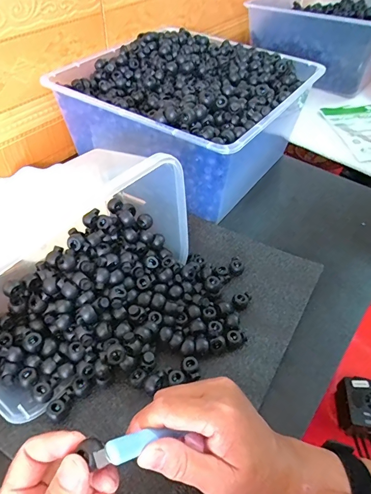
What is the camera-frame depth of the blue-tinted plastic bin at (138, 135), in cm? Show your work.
Opposite edges: (40, 77), (320, 77)
True size across the line of sight ≈ 41.6 cm
Apparent size = 320 - 40 = 280 px
Focal length ≈ 370 px
Distance from the camera = focal length * true size / apparent size = 370 * 41.6 / 280 = 55.0 cm
